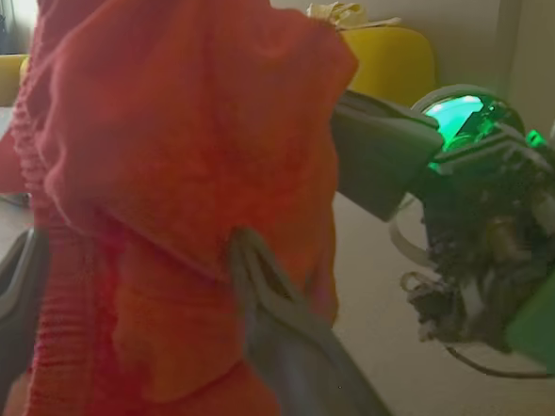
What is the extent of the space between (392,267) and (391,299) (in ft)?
0.226

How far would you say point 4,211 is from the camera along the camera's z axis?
167.6 centimetres

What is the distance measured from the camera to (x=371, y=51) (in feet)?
4.369

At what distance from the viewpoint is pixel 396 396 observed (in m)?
0.442

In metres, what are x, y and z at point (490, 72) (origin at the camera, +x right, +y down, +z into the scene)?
(0.585, -0.384, 1.469)

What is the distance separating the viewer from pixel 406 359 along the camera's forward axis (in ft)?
1.554

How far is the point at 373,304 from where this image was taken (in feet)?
1.764

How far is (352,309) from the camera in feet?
1.741

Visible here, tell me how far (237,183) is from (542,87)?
1.857m

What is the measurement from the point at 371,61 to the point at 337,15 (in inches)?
8.58

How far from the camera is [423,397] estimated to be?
17.35 inches

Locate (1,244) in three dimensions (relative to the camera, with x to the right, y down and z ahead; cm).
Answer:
(-91.6, 12.9, 140.3)

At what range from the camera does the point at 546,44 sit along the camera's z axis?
168.4cm

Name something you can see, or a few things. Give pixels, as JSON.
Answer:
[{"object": "fabric", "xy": [174, 98]}]
